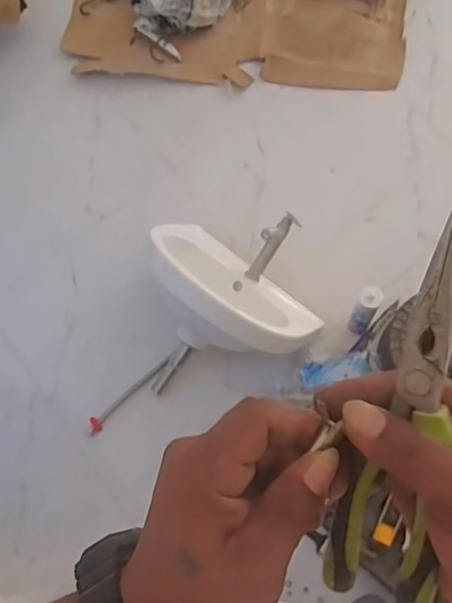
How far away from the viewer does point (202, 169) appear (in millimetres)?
1674

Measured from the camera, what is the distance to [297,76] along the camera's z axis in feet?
5.888

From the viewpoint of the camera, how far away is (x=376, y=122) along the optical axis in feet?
5.643

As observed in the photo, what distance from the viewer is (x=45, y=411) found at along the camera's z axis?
142.7cm

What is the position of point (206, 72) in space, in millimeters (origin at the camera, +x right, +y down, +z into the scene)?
(-58, -674, 1786)

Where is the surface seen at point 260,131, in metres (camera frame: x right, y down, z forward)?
(0.097, -0.484, 1.725)

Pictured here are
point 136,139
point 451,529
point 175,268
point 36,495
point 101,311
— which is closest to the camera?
point 451,529

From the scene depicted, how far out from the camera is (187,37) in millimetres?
1818

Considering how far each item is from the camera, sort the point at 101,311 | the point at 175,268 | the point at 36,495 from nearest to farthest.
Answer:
1. the point at 175,268
2. the point at 36,495
3. the point at 101,311

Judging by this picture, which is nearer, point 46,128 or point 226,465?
point 226,465

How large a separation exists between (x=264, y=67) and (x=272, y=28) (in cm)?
14.3

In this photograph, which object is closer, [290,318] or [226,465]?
[226,465]

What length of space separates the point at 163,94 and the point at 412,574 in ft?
5.532

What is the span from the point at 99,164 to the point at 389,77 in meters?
0.876

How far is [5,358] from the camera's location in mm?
1460

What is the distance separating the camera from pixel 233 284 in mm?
1408

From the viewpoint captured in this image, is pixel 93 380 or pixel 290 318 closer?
pixel 290 318

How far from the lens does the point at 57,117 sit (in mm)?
1755

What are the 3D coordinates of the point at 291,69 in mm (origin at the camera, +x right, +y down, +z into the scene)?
(195, -685, 1797)

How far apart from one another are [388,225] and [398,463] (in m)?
1.407

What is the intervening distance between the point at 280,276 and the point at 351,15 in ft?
2.898

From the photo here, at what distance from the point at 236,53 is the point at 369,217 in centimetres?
65.8

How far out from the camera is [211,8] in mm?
1832
